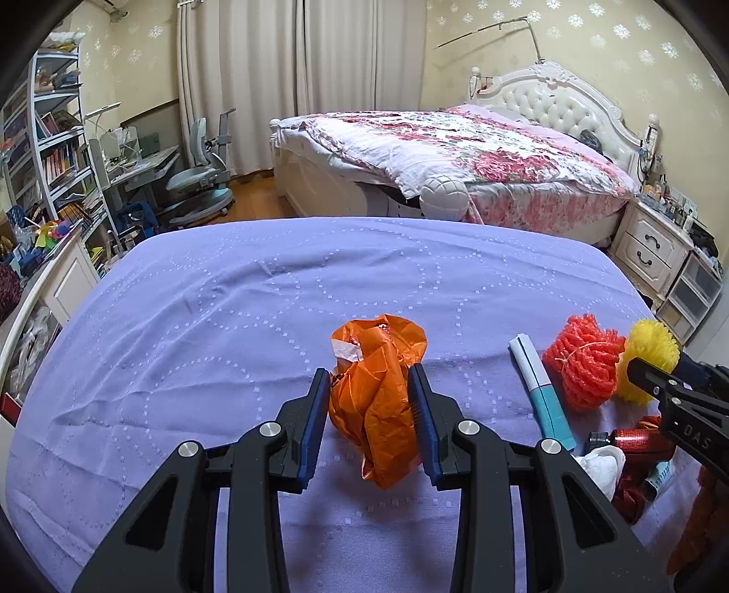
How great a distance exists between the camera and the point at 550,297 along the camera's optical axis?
0.234m

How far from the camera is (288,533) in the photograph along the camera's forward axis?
0.339ft

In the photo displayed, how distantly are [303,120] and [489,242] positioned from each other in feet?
4.291

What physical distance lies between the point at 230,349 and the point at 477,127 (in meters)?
1.792

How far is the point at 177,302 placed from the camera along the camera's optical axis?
0.218 m

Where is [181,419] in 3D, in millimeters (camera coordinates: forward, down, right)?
(145, 76, -125)

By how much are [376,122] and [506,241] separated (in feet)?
3.408

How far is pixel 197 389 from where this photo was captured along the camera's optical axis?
0.536ft

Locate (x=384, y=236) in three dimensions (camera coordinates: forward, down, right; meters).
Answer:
(0.304, -0.078, 0.018)

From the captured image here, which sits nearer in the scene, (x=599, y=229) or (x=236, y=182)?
(x=599, y=229)

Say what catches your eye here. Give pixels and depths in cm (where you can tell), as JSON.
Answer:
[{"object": "desk chair", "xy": [201, 183], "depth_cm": 154.9}, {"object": "purple sheet", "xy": [205, 319], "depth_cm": 20.8}, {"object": "bookshelf", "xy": [55, 137]}, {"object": "white tissue", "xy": [602, 465]}, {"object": "crumpled orange plastic bag", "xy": [378, 411], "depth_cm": 9.8}]

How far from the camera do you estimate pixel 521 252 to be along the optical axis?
0.948ft

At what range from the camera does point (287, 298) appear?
0.762 feet

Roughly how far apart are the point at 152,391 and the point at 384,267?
0.756 ft

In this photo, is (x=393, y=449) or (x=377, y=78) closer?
(x=393, y=449)

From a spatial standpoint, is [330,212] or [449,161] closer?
[449,161]

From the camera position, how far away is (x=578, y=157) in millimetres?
1016

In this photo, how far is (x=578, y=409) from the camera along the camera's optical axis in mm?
139
